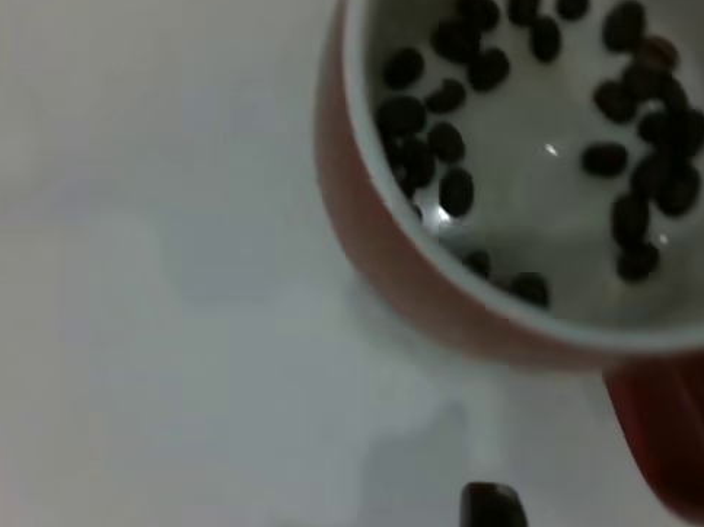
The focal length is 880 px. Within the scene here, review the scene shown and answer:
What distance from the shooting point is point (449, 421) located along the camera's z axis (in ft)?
0.697

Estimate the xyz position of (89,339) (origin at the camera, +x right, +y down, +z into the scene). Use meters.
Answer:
(-0.063, 0.018, 0.212)

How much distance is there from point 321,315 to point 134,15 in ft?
0.275

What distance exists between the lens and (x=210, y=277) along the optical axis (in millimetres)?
213

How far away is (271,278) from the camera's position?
0.213 meters

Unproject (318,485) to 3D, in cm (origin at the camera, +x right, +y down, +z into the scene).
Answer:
(-0.8, 5.4, 21.2)

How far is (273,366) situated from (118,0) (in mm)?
94

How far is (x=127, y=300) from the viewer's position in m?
0.213

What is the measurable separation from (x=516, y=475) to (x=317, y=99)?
4.03 inches

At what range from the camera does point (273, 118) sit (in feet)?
0.703

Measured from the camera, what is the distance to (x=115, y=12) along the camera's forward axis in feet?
0.705

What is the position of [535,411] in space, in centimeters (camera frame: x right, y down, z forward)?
(4.4, 3.6, 21.3)

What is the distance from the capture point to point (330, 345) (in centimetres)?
21.3

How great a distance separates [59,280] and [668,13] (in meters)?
0.158

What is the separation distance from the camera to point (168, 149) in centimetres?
21.4

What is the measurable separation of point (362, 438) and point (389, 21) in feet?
0.328

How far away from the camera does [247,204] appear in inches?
8.41

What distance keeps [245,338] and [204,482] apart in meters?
0.036
